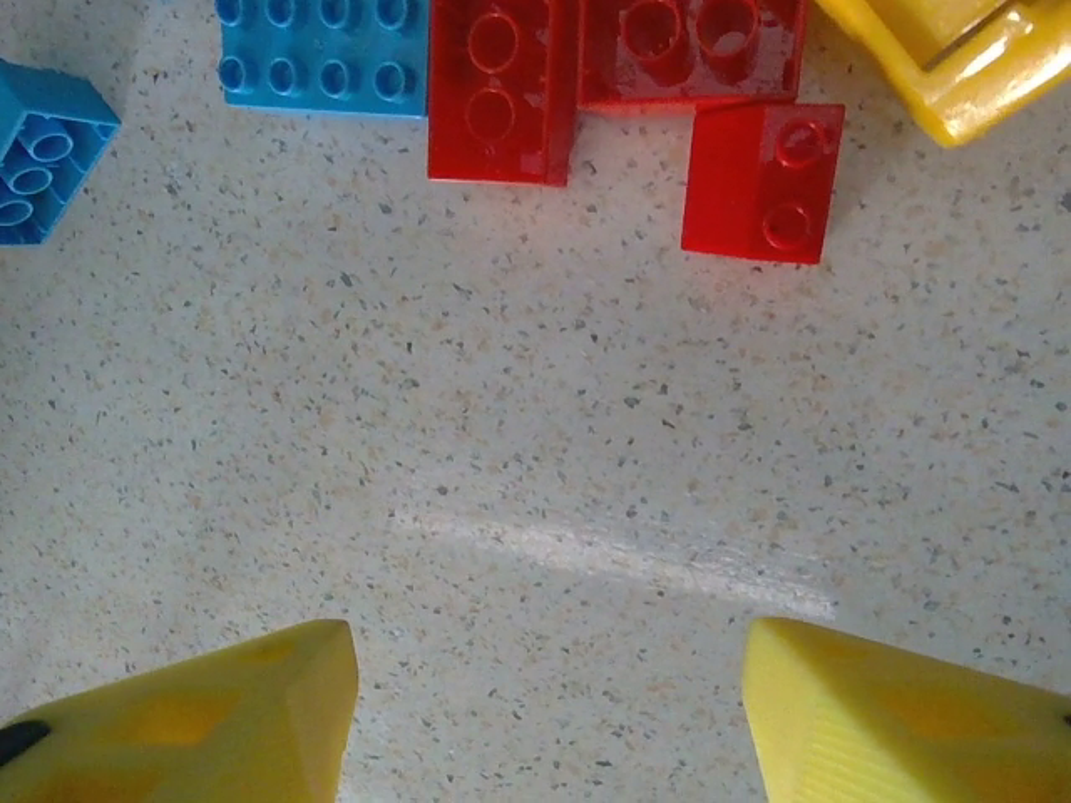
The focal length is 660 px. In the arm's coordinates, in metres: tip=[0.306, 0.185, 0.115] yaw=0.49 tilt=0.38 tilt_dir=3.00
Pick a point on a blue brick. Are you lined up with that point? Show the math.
Blue brick: pixel (347, 57)
Spot straight below the gripper: (657, 446)
Error right in the picture ≈ -0.079 m
Error up in the picture ≈ 0.105 m
Picture right, in the arm's axes = (cos(yaw), sin(yaw)) = (cos(0.49), sin(0.49)) = (0.882, 0.471)
Picture up, in the arm's axes = (-sin(yaw), cos(yaw)) = (-0.471, 0.882)
Move = error right * picture right + error up * picture up = -0.079 * (0.882, 0.471) + 0.105 * (-0.471, 0.882) = (-0.119, 0.055) m
New position = tip + move = (0.306, 0.185) + (-0.119, 0.055) = (0.187, 0.240) m
Distance to move = sqrt((-0.119)^2 + 0.055^2) = 0.131 m
Lined up (within 0.02 m)? 0.131 >= 0.02, so no
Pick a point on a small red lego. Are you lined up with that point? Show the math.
Small red lego: pixel (763, 159)
Spot straight below the gripper: (657, 446)
Error right in the picture ≈ 0.024 m
Error up in the picture ≈ 0.073 m
Picture right, in the arm's axes = (cos(yaw), sin(yaw)) = (cos(0.49), sin(0.49)) = (0.882, 0.471)
Picture up, in the arm's axes = (-sin(yaw), cos(yaw)) = (-0.471, 0.882)
Move = error right * picture right + error up * picture up = 0.024 * (0.882, 0.471) + 0.073 * (-0.471, 0.882) = (-0.013, 0.076) m
New position = tip + move = (0.306, 0.185) + (-0.013, 0.076) = (0.293, 0.261) m
Distance to move = sqrt((-0.013)^2 + 0.076^2) = 0.077 m
Lined up (within 0.02 m)? 0.077 >= 0.02, so no
